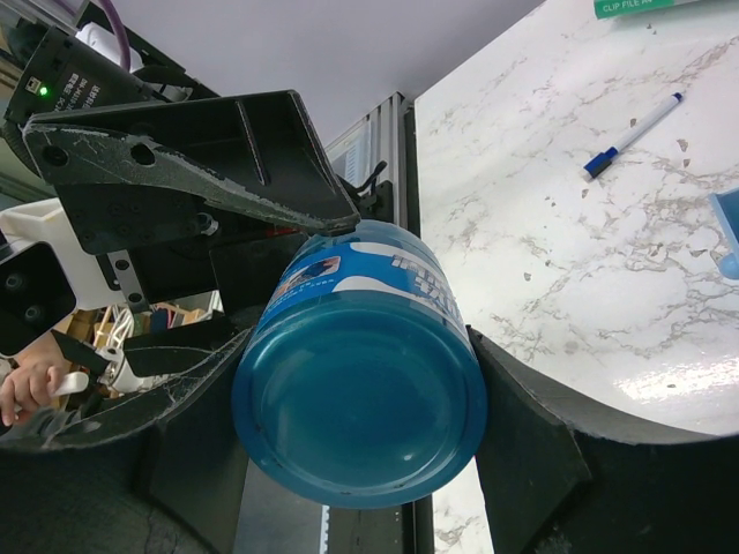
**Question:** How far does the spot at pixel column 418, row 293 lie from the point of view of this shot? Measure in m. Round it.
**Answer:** 0.11

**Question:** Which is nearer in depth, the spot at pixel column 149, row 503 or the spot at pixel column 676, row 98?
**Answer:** spot at pixel column 149, row 503

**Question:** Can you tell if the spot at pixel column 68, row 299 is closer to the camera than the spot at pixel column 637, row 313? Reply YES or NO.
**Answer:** YES

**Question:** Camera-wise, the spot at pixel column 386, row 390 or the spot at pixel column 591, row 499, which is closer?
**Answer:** spot at pixel column 591, row 499

